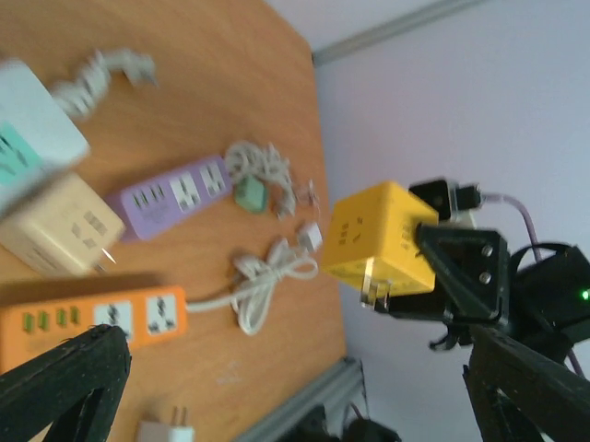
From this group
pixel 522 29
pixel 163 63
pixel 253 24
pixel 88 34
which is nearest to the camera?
pixel 88 34

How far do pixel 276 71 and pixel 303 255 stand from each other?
0.348 m

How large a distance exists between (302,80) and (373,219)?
60.9 cm

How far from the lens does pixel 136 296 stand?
319 millimetres

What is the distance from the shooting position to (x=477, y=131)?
70.3 centimetres

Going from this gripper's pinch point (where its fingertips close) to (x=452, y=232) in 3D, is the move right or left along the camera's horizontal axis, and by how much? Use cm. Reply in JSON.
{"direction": "right", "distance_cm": 11.1}

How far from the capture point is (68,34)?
33.1cm

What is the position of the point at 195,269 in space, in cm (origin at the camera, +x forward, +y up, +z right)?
(42.6, -6.0, -11.4)

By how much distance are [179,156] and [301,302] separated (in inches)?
13.17

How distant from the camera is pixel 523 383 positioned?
70 millimetres

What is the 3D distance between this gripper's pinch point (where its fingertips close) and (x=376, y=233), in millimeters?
145

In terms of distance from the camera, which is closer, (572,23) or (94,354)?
(94,354)

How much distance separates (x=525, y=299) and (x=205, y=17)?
52.6 cm

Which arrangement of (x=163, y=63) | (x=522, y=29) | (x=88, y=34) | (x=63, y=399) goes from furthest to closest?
(x=522, y=29) → (x=163, y=63) → (x=88, y=34) → (x=63, y=399)

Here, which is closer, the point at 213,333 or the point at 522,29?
the point at 213,333

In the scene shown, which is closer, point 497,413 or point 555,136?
point 497,413

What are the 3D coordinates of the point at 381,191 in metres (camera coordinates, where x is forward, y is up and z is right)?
(0.241, 0.018, 0.060)

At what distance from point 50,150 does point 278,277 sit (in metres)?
0.333

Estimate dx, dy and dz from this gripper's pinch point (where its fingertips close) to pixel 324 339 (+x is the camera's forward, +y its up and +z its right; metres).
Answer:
(0.586, -0.195, 0.062)

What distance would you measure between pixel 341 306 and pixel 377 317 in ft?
0.276

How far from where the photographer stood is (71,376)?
0.072 meters

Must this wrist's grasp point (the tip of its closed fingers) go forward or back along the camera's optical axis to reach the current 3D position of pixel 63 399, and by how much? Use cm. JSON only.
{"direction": "back", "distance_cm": 2.5}

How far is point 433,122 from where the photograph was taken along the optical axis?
2.443 ft

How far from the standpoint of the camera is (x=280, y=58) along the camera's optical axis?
0.692 m

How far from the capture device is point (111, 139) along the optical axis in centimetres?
35.4

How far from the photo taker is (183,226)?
1.378 feet

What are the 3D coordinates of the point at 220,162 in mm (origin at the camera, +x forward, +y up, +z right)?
(447, 69, -88)
